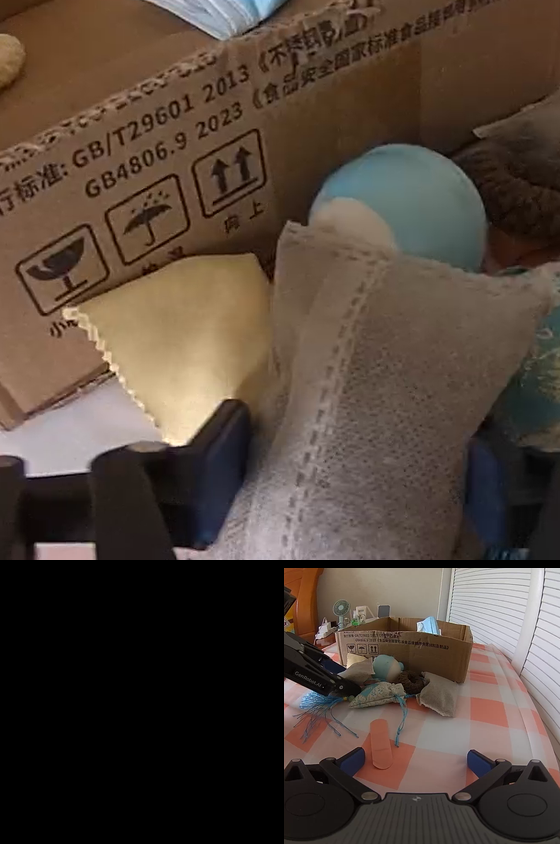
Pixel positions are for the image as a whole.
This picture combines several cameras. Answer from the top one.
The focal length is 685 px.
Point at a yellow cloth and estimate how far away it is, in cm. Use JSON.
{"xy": [186, 345], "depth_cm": 16.0}
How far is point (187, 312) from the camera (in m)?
0.163
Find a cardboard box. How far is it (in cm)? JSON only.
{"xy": [324, 152], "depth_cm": 19.0}
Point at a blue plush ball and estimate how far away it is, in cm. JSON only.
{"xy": [407, 198], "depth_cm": 16.6}
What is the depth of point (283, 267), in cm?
16.3
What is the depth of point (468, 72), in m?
0.214
